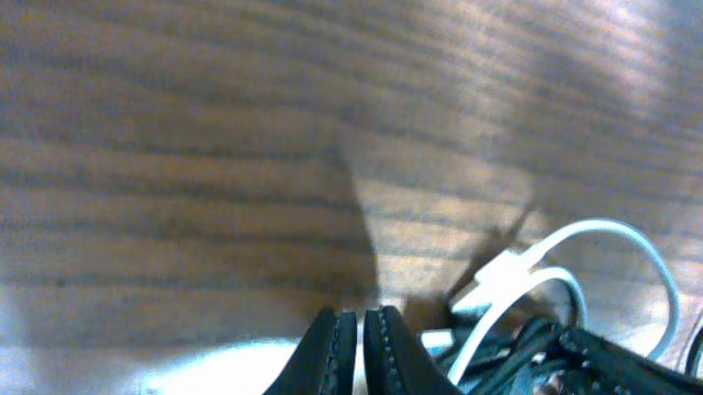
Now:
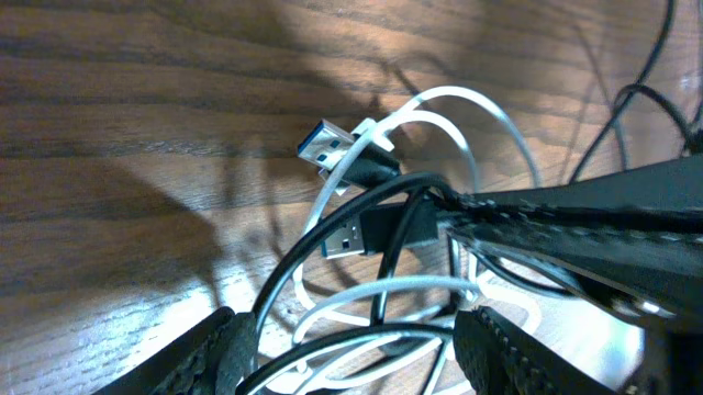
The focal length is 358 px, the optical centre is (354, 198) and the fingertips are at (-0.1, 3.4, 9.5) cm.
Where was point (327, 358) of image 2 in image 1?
out of view
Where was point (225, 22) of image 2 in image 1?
[379, 167]
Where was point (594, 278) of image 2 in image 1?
out of view
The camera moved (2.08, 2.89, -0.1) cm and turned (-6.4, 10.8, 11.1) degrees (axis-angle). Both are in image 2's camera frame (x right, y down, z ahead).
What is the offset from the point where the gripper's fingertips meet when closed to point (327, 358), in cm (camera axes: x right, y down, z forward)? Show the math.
Match in image 1: out of view, so can't triangulate
Estimated depth ≈ 13.2 cm
Right of the camera = (x - centre x) * depth / focal length = (327 - 354) * 13.2 / 358 = -1.0 cm
Down from the camera = (y - centre y) * depth / focal length = (358 - 198) * 13.2 / 358 = 5.9 cm
From the fingertips = (right, down, depth) - fingertips = (-1.0, 5.9, 13.2) - (-0.1, 3.4, 9.5) = (-0.9, 2.5, 3.7) cm
Would the fingertips close on that exact spot? no
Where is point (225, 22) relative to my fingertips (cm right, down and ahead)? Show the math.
Match in image 1: (379, 167)
Lens distortion: small
With the camera's turn undone = (379, 167) rotated by (6.4, -10.8, -11.1) degrees = (301, 128)
Shift in y = 128 - 22 = 106 px
Pixels from centre = 128 - 198 = -70 px
Depth = (focal length * move down - pixels from centre * move ahead) / shift = (358 * 2.89 - (-70) * (-0.1)) / 106 = (1034.62 - 7) / 106 = 1027.62 / 106 = 9.7 cm
Right of the camera = (x - centre x) * depth / focal length = (225 - 354) * 9.7 / 358 = -3.5 cm
Down from the camera = (y - centre y) * depth / focal length = (22 - 198) * 9.7 / 358 = -4.8 cm
From the fingertips = (right, down, depth) - fingertips = (-3.5, -4.8, 9.7) - (-0.1, 3.4, 9.5) = (-3.4, -8.2, 0.2) cm
Would the fingertips close on that exact spot? no
